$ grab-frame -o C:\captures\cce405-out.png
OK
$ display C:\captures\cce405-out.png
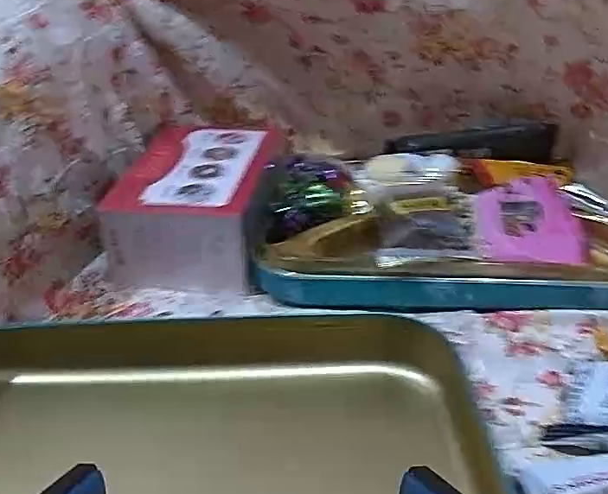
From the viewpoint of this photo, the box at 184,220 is 40.3cm away.
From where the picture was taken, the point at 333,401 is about 31.5cm away.
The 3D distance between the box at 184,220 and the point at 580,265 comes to 24.8cm.
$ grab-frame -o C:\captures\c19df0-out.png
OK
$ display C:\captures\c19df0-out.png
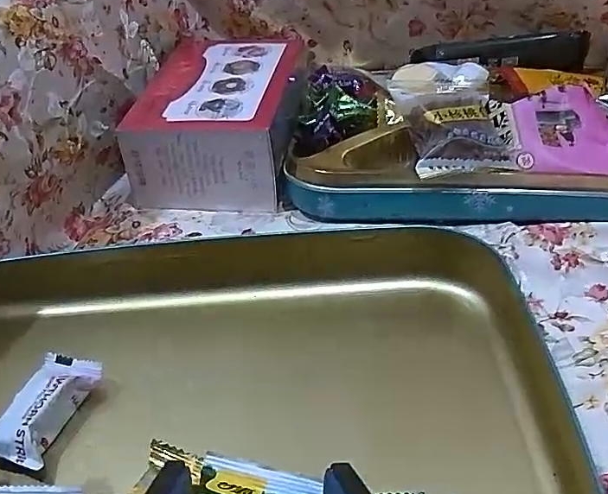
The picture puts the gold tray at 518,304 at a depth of 26.2cm.
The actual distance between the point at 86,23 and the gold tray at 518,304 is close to 32.6cm.
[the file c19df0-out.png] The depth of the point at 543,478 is 21.9cm.
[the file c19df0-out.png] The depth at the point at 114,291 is 32.8cm.
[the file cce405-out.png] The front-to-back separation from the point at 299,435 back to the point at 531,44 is 16.7cm.
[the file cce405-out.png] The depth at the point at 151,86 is 50.7cm.
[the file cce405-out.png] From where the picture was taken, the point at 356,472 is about 27.1cm away.
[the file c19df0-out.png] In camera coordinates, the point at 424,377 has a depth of 27.3cm.
